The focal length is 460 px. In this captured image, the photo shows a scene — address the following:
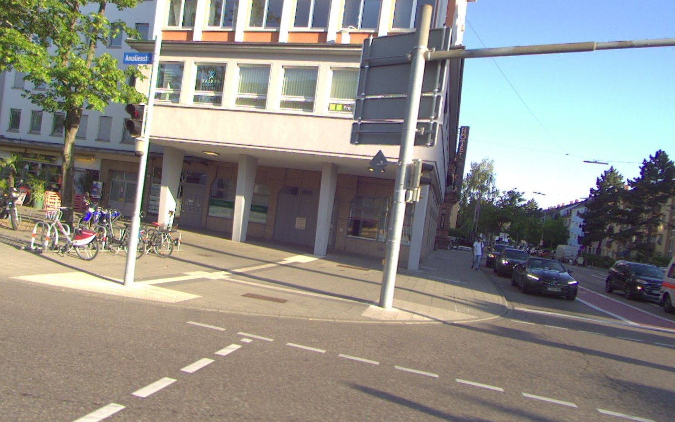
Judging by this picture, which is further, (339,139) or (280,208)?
(280,208)

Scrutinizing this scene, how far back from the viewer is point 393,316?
9.17m

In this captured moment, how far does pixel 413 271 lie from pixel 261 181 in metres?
10.8

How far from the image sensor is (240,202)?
21.3m

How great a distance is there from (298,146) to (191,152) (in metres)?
7.77

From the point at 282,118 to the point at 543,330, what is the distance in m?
12.2

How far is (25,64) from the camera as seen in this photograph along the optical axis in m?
12.8

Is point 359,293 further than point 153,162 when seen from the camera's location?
No

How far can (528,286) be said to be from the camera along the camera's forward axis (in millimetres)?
18086

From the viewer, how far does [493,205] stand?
73.2 m

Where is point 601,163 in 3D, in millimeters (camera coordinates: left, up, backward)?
(-19163, 3357, -35076)

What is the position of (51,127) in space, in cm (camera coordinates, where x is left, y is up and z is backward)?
(1943, 545, -2983)

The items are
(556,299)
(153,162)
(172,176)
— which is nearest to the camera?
(556,299)

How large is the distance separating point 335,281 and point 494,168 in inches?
2617

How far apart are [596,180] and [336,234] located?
73.5 metres

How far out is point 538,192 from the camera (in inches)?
2452

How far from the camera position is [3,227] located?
1435 centimetres

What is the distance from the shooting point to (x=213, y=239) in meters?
21.1

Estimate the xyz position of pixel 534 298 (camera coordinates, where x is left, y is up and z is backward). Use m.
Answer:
(-7.08, -3.07, -17.10)

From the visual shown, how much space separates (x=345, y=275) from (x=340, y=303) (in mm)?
5255

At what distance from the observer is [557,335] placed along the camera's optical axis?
9.61 m

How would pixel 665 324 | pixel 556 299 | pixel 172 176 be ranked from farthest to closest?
pixel 172 176 → pixel 556 299 → pixel 665 324
